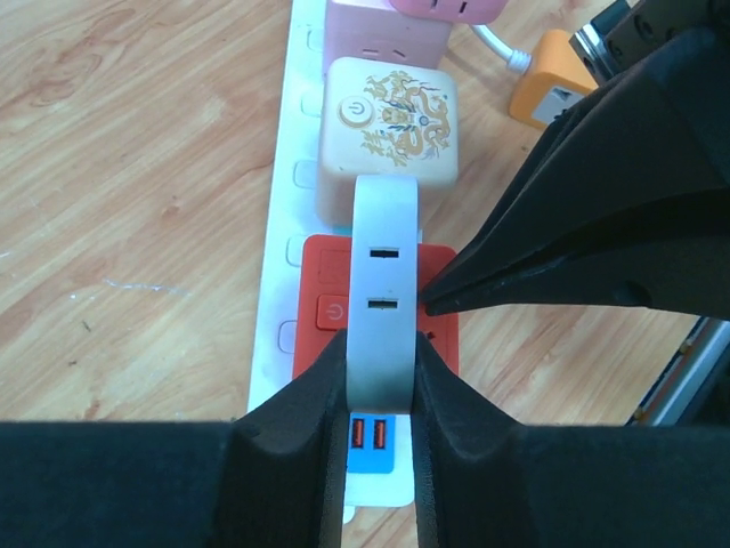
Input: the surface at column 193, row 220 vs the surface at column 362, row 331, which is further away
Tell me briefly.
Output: the surface at column 193, row 220
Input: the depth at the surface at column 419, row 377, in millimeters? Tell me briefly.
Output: Maybe 108 mm.
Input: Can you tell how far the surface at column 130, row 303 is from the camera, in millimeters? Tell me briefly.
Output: Somewhere near 254 mm.
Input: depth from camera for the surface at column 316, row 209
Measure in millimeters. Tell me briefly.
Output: Estimated at 235 mm.
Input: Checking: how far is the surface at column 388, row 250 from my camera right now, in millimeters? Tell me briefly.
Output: Maybe 123 mm.
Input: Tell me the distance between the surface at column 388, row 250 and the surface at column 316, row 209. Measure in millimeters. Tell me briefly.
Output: Around 118 mm.
